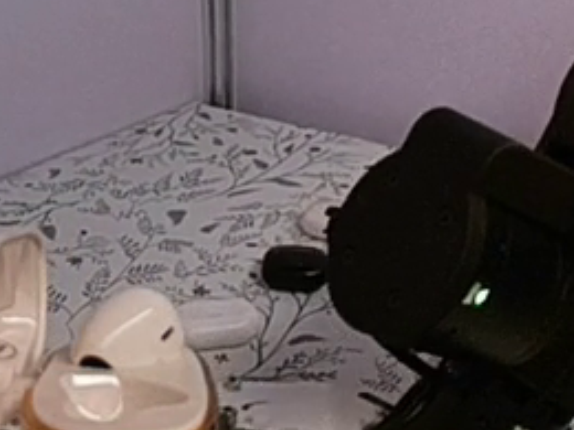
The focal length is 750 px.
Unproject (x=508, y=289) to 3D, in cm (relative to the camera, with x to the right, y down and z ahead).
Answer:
(6.3, 2.2, 20.8)

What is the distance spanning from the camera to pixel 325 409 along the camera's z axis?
46.5 cm

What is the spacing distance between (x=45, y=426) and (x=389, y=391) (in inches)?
16.92

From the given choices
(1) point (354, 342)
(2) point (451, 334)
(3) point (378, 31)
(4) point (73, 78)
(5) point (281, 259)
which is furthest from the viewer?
(3) point (378, 31)

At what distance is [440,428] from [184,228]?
443 mm

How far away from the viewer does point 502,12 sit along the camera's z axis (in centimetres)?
78.5

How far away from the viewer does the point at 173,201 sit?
0.719 m

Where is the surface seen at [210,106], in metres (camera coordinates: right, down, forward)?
(-0.100, -0.142, 0.977)

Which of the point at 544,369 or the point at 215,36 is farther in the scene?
the point at 215,36

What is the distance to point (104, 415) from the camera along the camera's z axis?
7.4 cm

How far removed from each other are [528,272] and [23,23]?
0.648m

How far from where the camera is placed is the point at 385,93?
0.904 meters

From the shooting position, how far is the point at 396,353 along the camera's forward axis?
0.230m

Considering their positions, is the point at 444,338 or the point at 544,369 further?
the point at 544,369

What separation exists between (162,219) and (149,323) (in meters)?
0.600

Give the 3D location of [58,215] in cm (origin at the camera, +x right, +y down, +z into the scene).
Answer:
(-21.2, 0.2, 68.2)

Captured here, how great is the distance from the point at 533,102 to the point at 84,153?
0.505 m

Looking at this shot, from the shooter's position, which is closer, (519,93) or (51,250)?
(51,250)

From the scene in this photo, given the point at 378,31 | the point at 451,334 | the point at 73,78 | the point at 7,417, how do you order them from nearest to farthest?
1. the point at 7,417
2. the point at 451,334
3. the point at 73,78
4. the point at 378,31

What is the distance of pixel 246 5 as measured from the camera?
0.968m

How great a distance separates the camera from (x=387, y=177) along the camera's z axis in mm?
229

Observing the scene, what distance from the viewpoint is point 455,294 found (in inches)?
7.71

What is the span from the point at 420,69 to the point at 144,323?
80.9 centimetres
